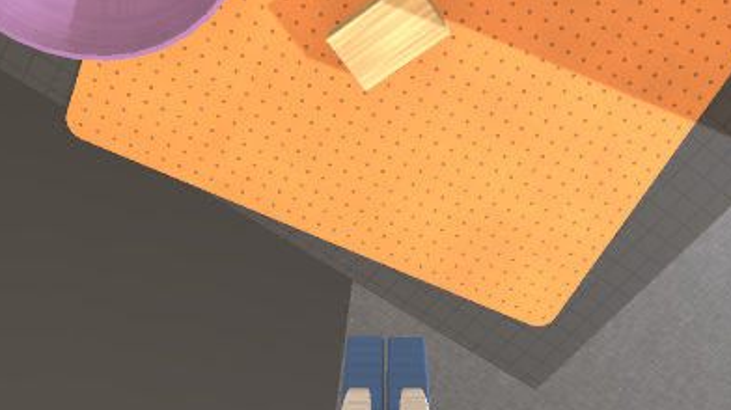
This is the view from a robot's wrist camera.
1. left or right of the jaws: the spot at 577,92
right
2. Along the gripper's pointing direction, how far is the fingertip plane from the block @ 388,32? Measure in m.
0.254
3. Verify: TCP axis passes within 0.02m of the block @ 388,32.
Yes
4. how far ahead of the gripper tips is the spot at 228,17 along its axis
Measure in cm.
27.8
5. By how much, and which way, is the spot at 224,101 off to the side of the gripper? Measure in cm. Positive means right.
-10.5
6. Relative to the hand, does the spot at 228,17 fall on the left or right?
left
